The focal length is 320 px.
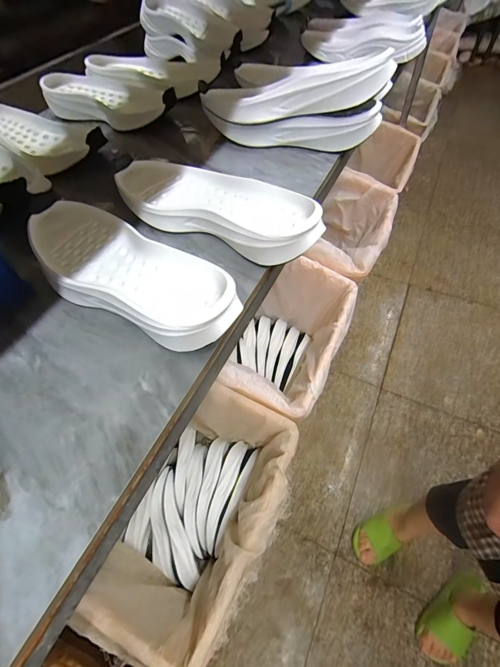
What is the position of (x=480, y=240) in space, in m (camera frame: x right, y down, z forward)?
(1.263, -0.508, 1.733)

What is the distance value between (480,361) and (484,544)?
3.198ft

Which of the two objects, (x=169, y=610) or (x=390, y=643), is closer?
(x=169, y=610)

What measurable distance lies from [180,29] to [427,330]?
54.47 inches

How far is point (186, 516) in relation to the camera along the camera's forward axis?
2.852 feet

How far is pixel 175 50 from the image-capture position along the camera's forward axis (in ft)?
2.61

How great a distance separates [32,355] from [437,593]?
122.1cm

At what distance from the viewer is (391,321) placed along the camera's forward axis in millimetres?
1454

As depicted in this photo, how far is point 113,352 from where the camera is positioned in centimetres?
31.7

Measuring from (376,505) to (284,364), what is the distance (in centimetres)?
56.3

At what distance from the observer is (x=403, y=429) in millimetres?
1190

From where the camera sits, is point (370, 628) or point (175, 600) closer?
point (175, 600)

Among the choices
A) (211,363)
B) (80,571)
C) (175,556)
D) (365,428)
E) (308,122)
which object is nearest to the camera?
(80,571)

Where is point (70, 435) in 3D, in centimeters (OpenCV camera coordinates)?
(-15.4, 8.8, 27.2)

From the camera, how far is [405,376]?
131.4 centimetres

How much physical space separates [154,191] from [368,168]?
1526 mm

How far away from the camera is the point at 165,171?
0.45m

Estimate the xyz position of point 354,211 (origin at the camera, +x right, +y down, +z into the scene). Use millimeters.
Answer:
(415, -484, 1262)

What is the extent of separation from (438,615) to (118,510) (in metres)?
1.11

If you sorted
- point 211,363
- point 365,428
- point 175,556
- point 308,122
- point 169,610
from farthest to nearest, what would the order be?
1. point 365,428
2. point 175,556
3. point 169,610
4. point 308,122
5. point 211,363

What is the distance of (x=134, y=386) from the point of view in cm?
29.6

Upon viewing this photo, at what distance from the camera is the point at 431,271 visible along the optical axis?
1.61 metres

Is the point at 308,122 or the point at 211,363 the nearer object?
the point at 211,363
